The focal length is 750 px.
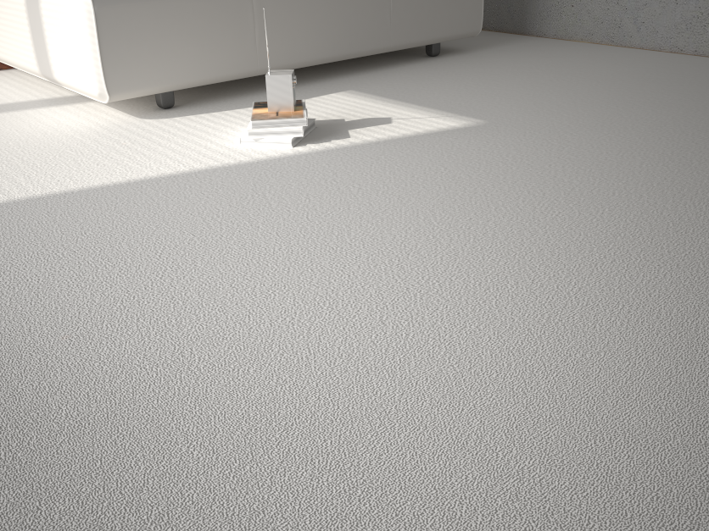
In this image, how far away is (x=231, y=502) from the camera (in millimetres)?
1037

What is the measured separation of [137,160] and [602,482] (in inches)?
72.6

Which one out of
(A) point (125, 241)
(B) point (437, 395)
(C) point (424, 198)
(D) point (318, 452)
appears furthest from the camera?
(C) point (424, 198)

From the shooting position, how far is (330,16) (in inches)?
130

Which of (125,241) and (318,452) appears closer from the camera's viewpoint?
(318,452)

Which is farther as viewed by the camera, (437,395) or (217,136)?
(217,136)

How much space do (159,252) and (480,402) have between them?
0.90 meters

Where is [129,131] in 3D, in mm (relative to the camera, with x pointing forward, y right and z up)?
(2753, -831, 495)

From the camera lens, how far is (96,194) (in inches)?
84.5

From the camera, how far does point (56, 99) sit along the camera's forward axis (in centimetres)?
329

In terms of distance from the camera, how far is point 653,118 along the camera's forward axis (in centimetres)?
266

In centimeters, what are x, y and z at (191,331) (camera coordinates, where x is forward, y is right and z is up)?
(144, -31, -12)

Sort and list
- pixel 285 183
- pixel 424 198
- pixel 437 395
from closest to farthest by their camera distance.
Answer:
pixel 437 395 < pixel 424 198 < pixel 285 183

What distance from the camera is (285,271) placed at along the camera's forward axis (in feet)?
5.42

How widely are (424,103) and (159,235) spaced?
1477 mm

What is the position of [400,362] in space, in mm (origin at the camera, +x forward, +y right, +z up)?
(1316, 80, -165)

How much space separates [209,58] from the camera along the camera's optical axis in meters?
3.00

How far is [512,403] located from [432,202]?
88 centimetres

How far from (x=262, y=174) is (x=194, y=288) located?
74cm

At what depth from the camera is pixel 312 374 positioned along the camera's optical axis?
1294mm

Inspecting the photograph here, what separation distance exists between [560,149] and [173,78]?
5.03 feet

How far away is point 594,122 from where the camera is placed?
2.64 metres

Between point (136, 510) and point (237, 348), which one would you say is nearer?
point (136, 510)
